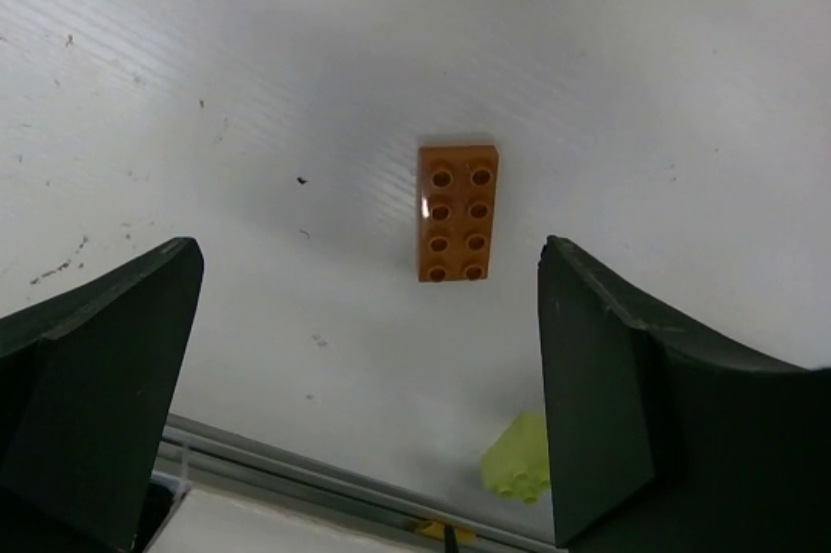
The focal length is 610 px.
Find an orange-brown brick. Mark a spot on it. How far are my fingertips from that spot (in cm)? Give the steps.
Where the fingertips would meet: at (345, 255), depth ≈ 14.9 cm
Orange-brown brick: at (457, 175), depth ≈ 24.5 cm
Forward = object depth - fingertip depth = 24.5 - 14.9 = 9.6 cm
Right of the fingertips ≈ 4.1 cm
Down from the fingertips ≈ -2.2 cm
Distance = √(forward² + right² + down²) = √(9.6² + 4.1² + (-2.2)²) = 10.7 cm
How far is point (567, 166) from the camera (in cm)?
25.6
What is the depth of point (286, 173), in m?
0.252
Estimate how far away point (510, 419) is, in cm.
33.5
